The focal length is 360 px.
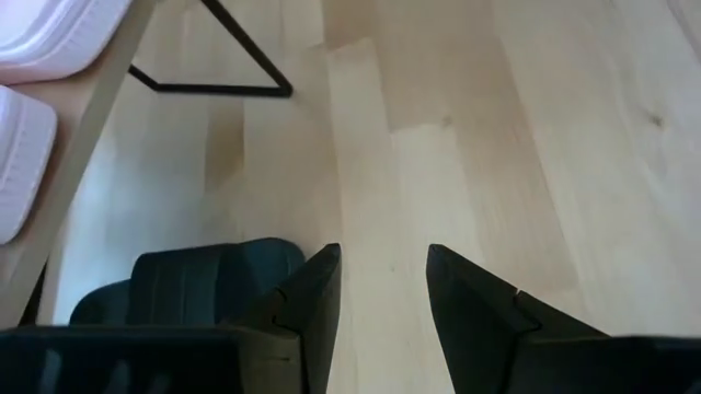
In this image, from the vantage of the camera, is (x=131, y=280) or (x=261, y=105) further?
(x=261, y=105)

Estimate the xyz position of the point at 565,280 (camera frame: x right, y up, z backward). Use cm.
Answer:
(11.9, -4.4, -19.7)

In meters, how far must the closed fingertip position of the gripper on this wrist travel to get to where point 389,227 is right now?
0.142

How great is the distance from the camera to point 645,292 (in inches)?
7.12

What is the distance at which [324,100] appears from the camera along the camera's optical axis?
30.8cm

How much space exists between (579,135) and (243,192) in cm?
26.1

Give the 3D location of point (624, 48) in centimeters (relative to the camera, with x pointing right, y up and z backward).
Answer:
(16.9, 9.5, -21.8)

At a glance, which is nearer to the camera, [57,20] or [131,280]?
[57,20]

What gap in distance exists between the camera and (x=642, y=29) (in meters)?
0.217

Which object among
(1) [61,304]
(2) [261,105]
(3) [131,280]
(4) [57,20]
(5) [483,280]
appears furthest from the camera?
(1) [61,304]

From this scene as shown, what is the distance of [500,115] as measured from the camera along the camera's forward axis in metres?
0.239

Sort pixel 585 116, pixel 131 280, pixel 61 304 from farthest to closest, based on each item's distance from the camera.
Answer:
pixel 61 304 > pixel 131 280 > pixel 585 116

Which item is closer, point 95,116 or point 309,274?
point 309,274

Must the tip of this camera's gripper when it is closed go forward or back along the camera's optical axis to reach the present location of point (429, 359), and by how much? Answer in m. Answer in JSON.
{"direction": "forward", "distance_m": 0.105}

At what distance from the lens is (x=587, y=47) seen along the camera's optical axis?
0.746 feet

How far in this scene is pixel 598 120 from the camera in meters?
0.213

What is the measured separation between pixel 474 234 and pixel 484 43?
0.143 m

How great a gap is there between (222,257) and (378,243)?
109 mm

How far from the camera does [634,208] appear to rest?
19.3 cm

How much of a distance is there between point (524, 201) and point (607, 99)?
0.264 ft

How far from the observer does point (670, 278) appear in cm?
17.8

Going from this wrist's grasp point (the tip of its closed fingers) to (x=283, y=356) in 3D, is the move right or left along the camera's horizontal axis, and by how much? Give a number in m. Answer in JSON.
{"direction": "left", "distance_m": 0.020}

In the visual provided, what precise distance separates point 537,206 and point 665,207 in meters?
0.061

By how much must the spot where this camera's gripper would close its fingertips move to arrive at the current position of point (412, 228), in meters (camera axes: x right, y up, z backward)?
(0.030, 0.001, -0.133)

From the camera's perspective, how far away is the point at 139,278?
0.250 m

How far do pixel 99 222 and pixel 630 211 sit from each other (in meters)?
0.485

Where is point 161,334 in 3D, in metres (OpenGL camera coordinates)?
(-0.019, -0.013, -0.035)
